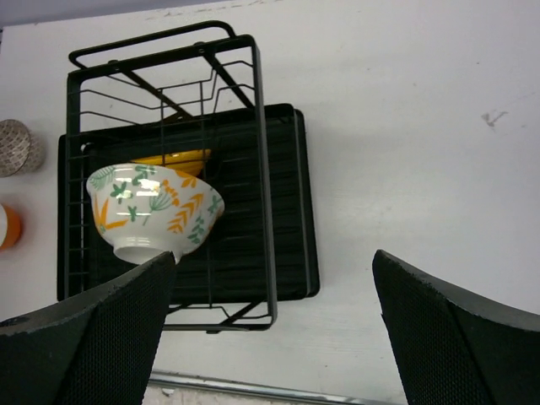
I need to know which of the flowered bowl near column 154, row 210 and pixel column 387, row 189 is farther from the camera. pixel column 387, row 189
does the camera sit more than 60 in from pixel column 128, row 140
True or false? false
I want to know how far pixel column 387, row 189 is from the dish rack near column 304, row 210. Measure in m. 0.140 m
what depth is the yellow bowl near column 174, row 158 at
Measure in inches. 20.1 in
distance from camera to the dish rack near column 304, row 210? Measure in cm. 52.0 cm
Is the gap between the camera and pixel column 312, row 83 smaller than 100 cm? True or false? true
